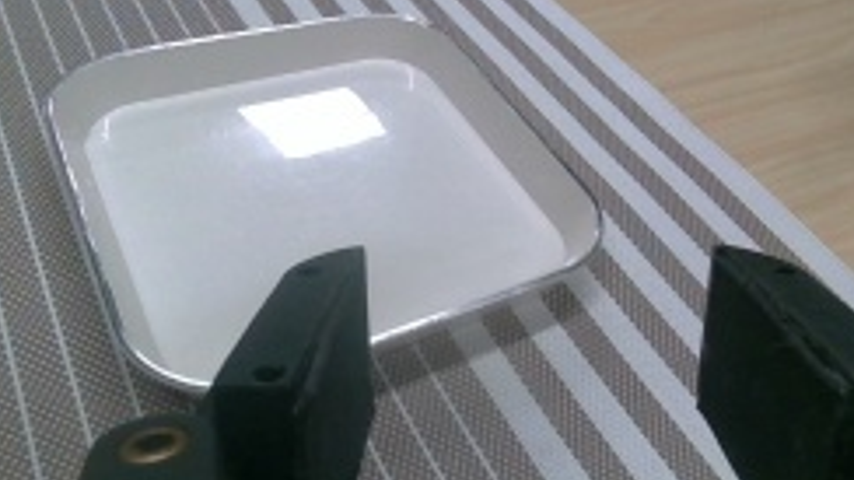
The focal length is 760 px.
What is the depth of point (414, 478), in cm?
19.8
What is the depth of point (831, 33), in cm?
40.4
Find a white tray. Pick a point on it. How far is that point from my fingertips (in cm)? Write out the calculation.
Where the fingertips would meet: at (532, 309), depth: about 11.4 cm
White tray: at (271, 145), depth: about 27.6 cm
Forward = object depth - fingertip depth = 27.6 - 11.4 = 16.2 cm
Right of the fingertips: about -8.1 cm
Down from the fingertips: about -4.9 cm
Total distance = sqrt(forward^2 + right^2 + down^2) = sqrt(16.2^2 + (-8.1)^2 + (-4.9)^2) = 18.8 cm
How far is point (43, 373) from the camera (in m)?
0.20
